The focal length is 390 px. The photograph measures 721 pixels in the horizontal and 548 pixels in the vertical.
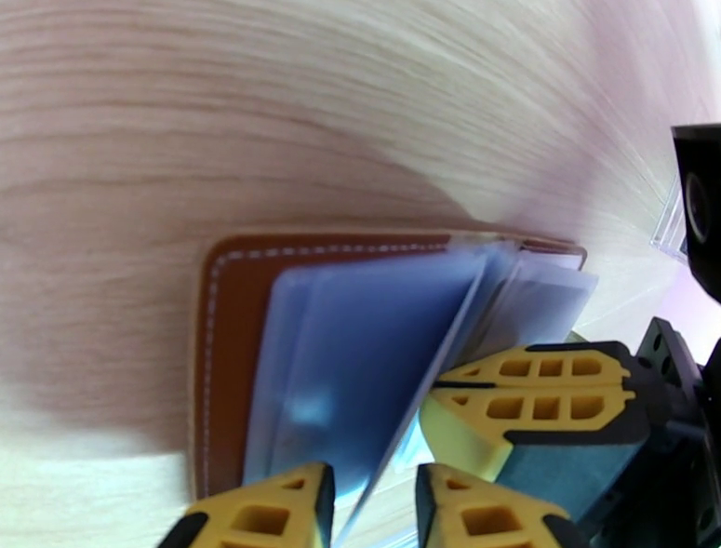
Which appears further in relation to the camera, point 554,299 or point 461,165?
point 554,299

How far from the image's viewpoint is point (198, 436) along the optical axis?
81mm

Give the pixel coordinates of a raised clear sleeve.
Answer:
(365, 348)

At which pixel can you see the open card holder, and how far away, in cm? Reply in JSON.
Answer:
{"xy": [229, 348], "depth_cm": 7.5}

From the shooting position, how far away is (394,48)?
6.4 cm

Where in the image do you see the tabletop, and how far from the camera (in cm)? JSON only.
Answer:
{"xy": [273, 107], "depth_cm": 5.9}

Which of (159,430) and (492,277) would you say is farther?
(492,277)

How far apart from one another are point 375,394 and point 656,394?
0.267 feet

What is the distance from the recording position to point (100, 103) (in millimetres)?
43

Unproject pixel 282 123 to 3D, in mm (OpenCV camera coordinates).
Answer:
(-13, -25, 61)

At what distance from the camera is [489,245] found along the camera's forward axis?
107 mm

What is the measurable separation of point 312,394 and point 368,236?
4.0cm

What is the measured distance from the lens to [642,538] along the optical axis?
6.5cm

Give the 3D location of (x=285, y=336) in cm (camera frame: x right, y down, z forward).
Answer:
(-1.6, 1.3, 8.0)

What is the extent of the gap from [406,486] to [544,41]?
8.19 inches

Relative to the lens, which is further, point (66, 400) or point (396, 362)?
point (396, 362)

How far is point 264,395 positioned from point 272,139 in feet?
0.18

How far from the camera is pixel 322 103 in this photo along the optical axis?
0.208ft

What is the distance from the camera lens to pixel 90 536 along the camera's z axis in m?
0.08

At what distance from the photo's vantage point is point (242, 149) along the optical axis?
0.06m
